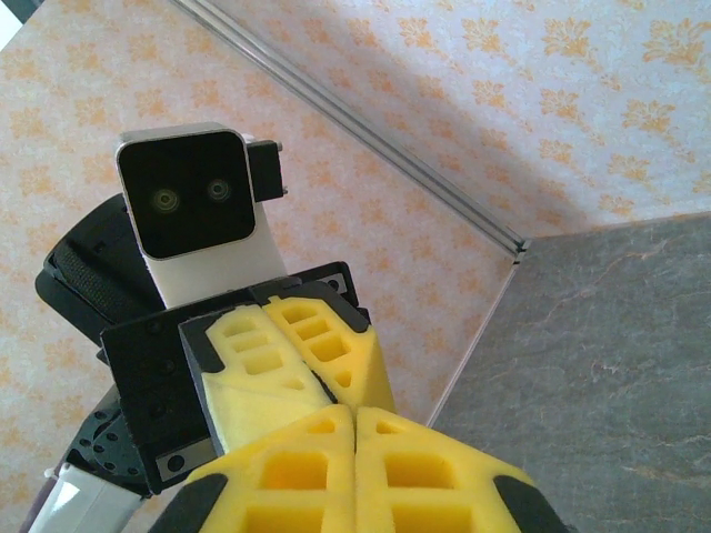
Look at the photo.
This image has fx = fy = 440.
Q: Please report the distance between the lens and point <586, 153>. Reply in plain English.
A: Its depth is about 56.3 cm.
Q: Checking: how far is point <407, 133> from my camera right now? Reply in plain English.
A: That's 77.6 cm.
Q: Let me know the depth of point <389, 456>. Reply in plain English.
A: Roughly 6.9 cm.
Q: I want to know how far point <438, 152> is from the camera. Reply in plain English.
A: Looks like 77.3 cm.
Q: Checking: how far is point <51, 262> from my camera right now? Reply in plain English.
A: 22.1 cm from the camera.
Q: Based on this photo, what's the distance between point <178, 382> and point <51, 262>? Reply in plain English.
A: Just about 12.2 cm.
